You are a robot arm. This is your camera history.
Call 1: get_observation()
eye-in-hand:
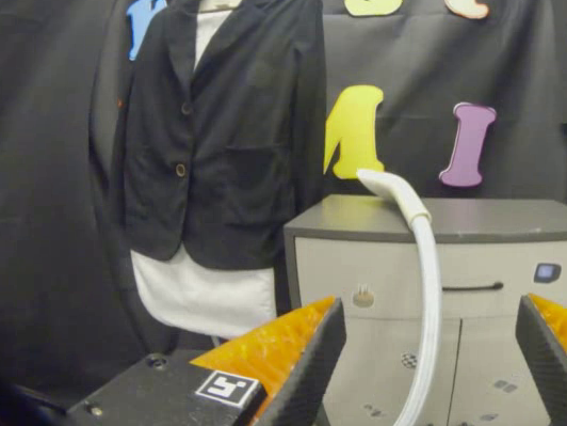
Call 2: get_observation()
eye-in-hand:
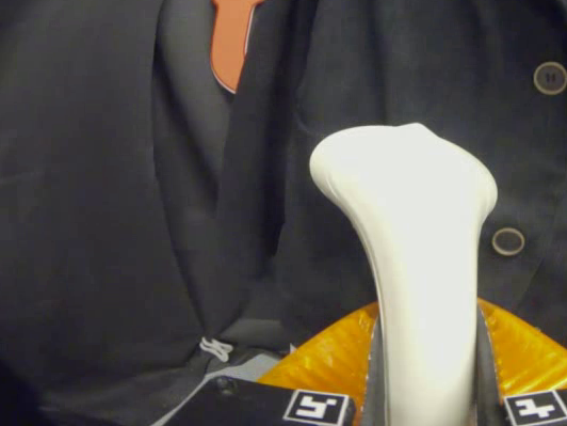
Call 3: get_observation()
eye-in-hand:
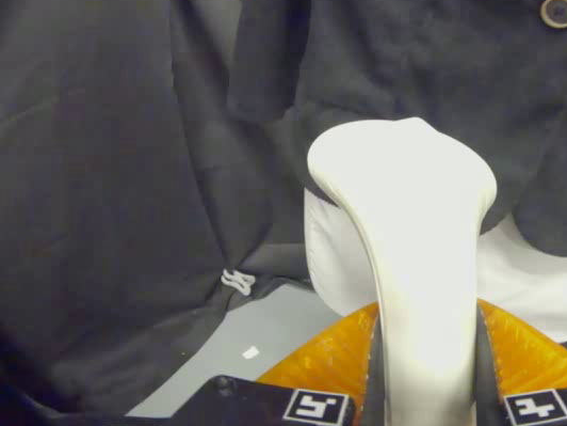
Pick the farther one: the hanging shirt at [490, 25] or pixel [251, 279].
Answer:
pixel [251, 279]
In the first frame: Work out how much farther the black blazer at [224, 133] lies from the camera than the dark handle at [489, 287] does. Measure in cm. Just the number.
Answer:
16
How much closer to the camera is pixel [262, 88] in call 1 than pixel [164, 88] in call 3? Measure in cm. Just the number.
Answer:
23
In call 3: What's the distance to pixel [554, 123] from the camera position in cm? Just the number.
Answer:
16
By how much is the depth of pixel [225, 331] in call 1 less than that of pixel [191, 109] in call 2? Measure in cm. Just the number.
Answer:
12
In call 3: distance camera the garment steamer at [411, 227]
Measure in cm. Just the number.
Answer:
12
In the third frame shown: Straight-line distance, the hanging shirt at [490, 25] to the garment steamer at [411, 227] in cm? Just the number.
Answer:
16
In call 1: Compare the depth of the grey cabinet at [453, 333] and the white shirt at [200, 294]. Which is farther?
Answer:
white shirt
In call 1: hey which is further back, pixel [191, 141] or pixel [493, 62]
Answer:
pixel [493, 62]
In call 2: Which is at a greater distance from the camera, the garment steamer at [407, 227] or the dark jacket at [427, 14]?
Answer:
dark jacket
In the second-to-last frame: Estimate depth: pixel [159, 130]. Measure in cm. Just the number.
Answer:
87
